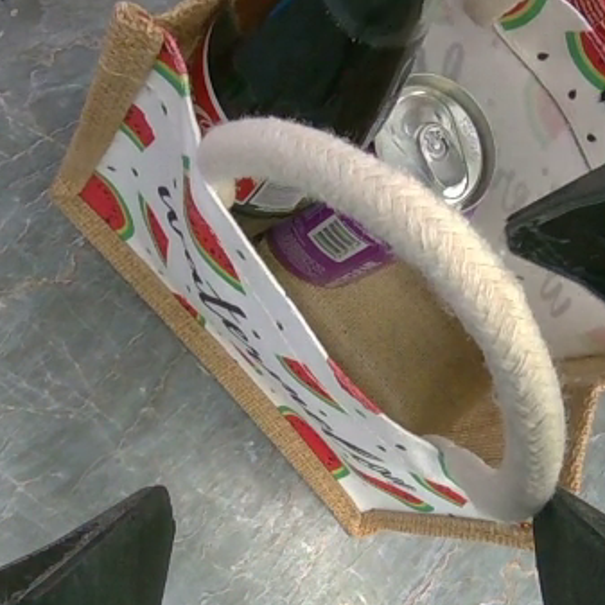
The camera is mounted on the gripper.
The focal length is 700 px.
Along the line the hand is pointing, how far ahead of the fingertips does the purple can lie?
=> 163 mm
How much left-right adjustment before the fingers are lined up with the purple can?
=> 31 mm right
